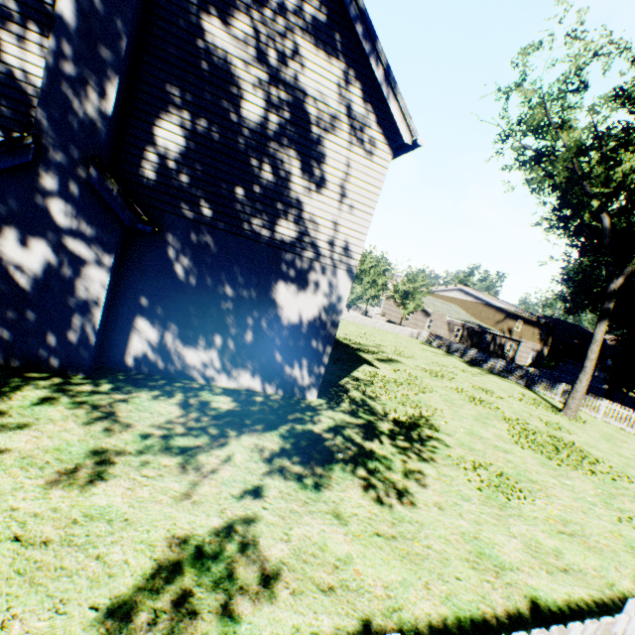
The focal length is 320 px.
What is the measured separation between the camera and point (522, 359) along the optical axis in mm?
46594

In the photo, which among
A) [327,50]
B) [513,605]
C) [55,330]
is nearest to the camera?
[513,605]

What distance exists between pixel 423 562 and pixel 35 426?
5.59 meters

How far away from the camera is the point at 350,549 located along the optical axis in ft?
13.1

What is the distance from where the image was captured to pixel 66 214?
5.57 meters

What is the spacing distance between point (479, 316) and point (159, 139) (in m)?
50.3

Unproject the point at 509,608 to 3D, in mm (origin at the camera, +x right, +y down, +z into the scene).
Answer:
(2316, 3513, 3830)

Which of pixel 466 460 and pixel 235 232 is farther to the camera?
pixel 466 460

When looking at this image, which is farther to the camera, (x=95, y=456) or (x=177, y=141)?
(x=177, y=141)

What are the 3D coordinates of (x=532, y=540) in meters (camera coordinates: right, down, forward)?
(3.59, 3.73, 5.31)

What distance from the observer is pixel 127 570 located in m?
2.97

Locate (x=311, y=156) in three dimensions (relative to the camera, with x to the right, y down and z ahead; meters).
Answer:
(-0.15, -3.67, 7.23)

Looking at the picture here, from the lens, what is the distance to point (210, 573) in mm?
3166

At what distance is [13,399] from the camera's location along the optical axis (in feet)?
16.0

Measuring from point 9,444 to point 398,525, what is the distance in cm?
531

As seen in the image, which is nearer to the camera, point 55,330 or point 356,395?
point 55,330

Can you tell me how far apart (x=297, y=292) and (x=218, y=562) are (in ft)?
18.1

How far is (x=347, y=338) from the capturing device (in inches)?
815

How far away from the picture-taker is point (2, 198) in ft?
17.2

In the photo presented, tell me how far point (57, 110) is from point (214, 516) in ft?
22.1

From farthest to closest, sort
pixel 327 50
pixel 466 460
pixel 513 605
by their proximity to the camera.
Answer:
1. pixel 466 460
2. pixel 327 50
3. pixel 513 605

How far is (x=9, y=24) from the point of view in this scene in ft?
17.3

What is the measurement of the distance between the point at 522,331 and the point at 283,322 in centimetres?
4821
